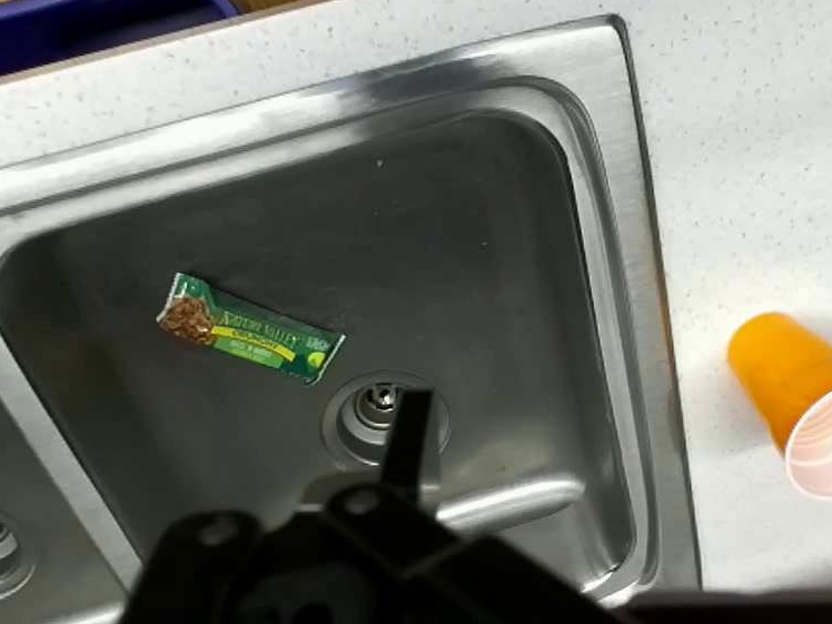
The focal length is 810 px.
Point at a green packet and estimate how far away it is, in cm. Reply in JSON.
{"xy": [258, 330], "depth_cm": 64.5}
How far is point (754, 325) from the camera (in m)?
0.58
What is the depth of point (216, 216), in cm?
60.3
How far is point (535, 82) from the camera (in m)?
0.47
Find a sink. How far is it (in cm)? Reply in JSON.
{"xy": [634, 299], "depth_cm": 55.4}
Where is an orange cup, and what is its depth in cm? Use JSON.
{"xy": [786, 376], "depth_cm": 52.9}
